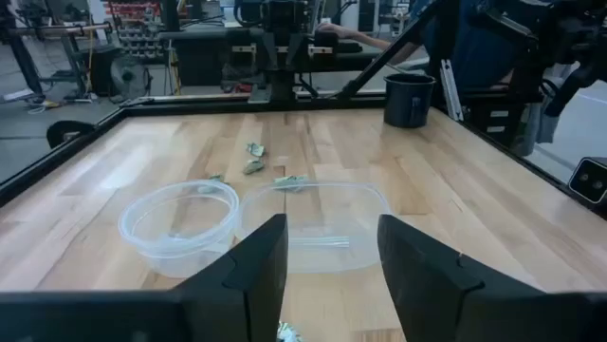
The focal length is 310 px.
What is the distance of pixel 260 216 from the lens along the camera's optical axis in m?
0.408

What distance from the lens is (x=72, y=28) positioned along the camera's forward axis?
3.273 m

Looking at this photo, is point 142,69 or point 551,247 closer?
point 551,247

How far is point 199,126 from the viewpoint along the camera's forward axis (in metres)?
0.709

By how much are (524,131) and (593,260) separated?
2.180ft

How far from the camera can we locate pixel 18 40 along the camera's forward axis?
130.23 inches

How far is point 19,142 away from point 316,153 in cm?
307.2

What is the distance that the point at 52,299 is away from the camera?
0.115ft

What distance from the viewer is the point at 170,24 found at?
112.0 centimetres

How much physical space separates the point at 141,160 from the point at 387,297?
0.489 metres

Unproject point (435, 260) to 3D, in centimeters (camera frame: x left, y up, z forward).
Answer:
(-3.0, -2.0, 7.1)

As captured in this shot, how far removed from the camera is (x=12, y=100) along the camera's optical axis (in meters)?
3.347

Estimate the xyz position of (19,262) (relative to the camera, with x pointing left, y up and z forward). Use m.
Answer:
(0.330, -0.102, 0.350)

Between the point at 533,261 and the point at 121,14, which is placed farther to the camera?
the point at 121,14

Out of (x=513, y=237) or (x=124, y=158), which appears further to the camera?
(x=124, y=158)

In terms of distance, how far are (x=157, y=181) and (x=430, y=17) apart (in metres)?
0.735

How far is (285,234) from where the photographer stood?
95 mm

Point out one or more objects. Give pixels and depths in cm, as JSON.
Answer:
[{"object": "containers", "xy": [327, 255], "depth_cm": 35.0}]
